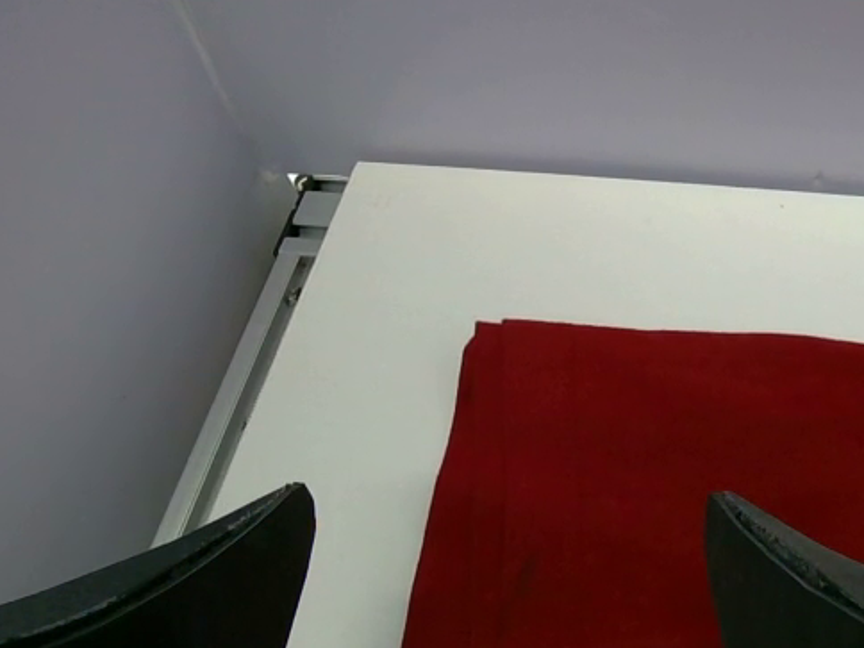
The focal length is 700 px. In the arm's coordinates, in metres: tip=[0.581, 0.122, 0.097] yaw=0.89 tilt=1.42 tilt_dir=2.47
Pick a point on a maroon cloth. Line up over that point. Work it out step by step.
Maroon cloth: pixel (561, 631)
Going straight down, the gripper lands at: (535, 602)
Error right in the image ≈ 0.008 m
Error up in the image ≈ -0.009 m
Image right, in the arm's axes = (cos(yaw), sin(yaw)) = (cos(0.89), sin(0.89)) = (0.629, 0.777)
Image up, in the arm's axes = (-sin(yaw), cos(yaw)) = (-0.777, 0.629)
Move = error right · image right + error up · image up = 0.008 · (0.629, 0.777) + (-0.009) · (-0.777, 0.629) = (0.012, 0.001) m
Goal = tip + move = (0.581, 0.122) + (0.012, 0.001) = (0.593, 0.123) m
Distance to move = √(0.012² + 0.001²) = 0.012 m
Lined up before the move (within 0.02 m)? 0.012 < 0.02, so yes
